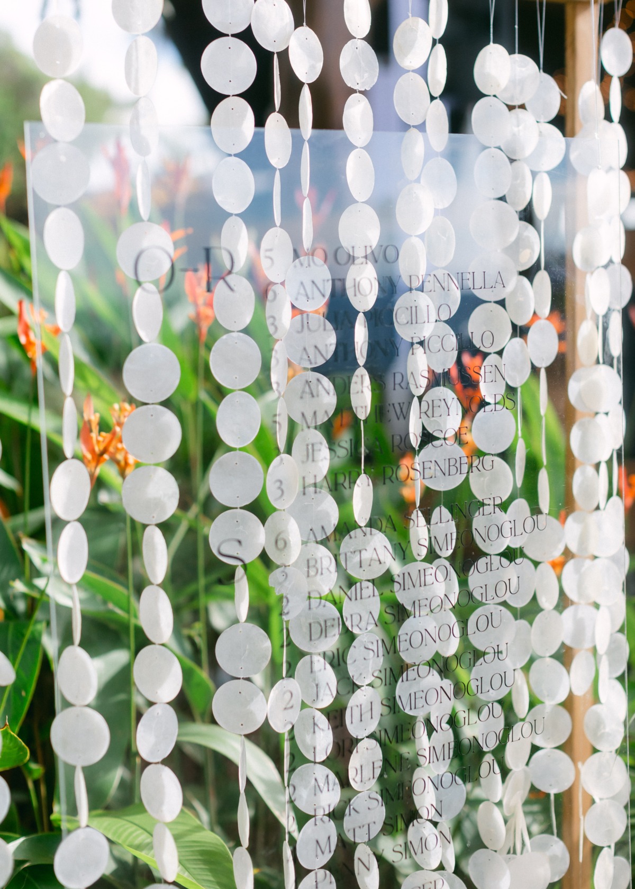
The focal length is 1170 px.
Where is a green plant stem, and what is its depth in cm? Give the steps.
Location: (203, 581)
Endpoints: (199, 339), (214, 827)
Apparent size = sqrt((214 - 199)^2 + (827 - 339)^2) = 488 px
Actual size: about 53.2 cm
Depth = focal length * actual size / apparent size = 1170 * 53.2 / 488 = 127.5 cm
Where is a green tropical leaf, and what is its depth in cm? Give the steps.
Location: (254, 761)
Endpoints: (181, 723), (283, 796)
Apparent size = sqrt((283 - 181)^2 + (796 - 723)^2) = 125 px
Actual size: about 13.3 cm
Depth = focal length * actual size / apparent size = 1170 * 13.3 / 125 = 124.5 cm
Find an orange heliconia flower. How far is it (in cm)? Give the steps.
Location: (105, 440)
Endpoints: (89, 394), (93, 483)
Apparent size = sqrt((93 - 89)^2 + (483 - 394)^2) = 89 px
Actual size: about 9.1 cm
Depth = focal length * actual size / apparent size = 1170 * 9.1 / 89 = 119.6 cm
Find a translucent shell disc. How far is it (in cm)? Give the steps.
Location: (228, 66)
Endpoints: (217, 40), (240, 91)
Apparent size = sqrt((240 - 217)^2 + (91 - 40)^2) = 56 px
Actual size: about 5.5 cm
Depth = focal length * actual size / apparent size = 1170 * 5.5 / 56 = 114.9 cm
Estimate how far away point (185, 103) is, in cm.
126.9
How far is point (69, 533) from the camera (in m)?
1.116
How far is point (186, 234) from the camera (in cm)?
117.0
